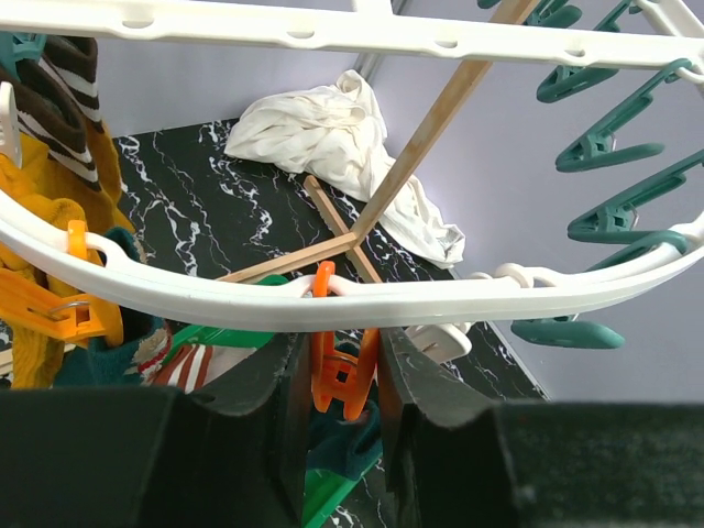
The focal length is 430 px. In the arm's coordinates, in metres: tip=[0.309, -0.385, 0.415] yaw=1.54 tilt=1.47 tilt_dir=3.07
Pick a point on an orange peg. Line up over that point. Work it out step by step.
Orange peg: at (343, 380)
Going straight down, the gripper lands at: (206, 480)
Offset right in the image ≈ 0.000 m
Offset up in the image ≈ -0.019 m, ignoring height (the point only appears above the landing spot because of the viewpoint)
Image right, in the arm's axes = (cos(yaw), sin(yaw)) = (cos(1.54), sin(1.54)) = (0.031, 1.000)
Image up, in the arm's axes = (-sin(yaw), cos(yaw)) = (-1.000, 0.031)
Move = offset right * image right + offset up * image up = 0.000 * (0.031, 1.000) + (-0.019) * (-1.000, 0.031) = (0.019, -0.001) m
New position = tip + move = (0.309, -0.385) + (0.019, -0.001) = (0.328, -0.386) m
Length of the move = sqrt(0.019^2 + (-0.001)^2) = 0.019 m
Already lined up (within 0.02 m)? 0.019 < 0.02, so yes
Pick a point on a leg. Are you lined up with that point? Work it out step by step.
Leg: at (429, 138)
Going straight down, the gripper lands at: (206, 480)
Offset right in the image ≈ 0.150 m
Offset up in the image ≈ 0.327 m
Image right, in the arm's axes = (cos(yaw), sin(yaw)) = (cos(1.54), sin(1.54)) = (0.031, 1.000)
Image up, in the arm's axes = (-sin(yaw), cos(yaw)) = (-1.000, 0.031)
Move = offset right * image right + offset up * image up = 0.150 * (0.031, 1.000) + 0.327 * (-1.000, 0.031) = (-0.322, 0.160) m
New position = tip + move = (0.309, -0.385) + (-0.322, 0.160) = (-0.013, -0.225) m
Length of the move = sqrt((-0.322)^2 + 0.160^2) = 0.360 m
Lined up (within 0.02 m)? 0.360 >= 0.02, so no
